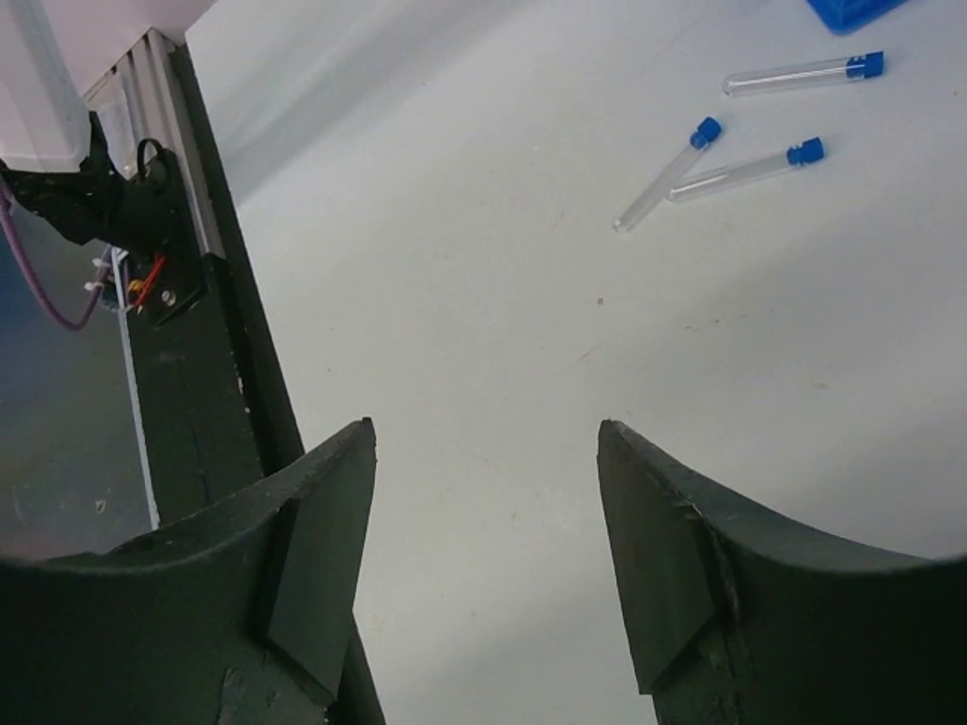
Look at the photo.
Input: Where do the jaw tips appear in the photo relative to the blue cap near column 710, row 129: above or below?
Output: below
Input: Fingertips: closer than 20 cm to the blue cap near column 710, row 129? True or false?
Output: false
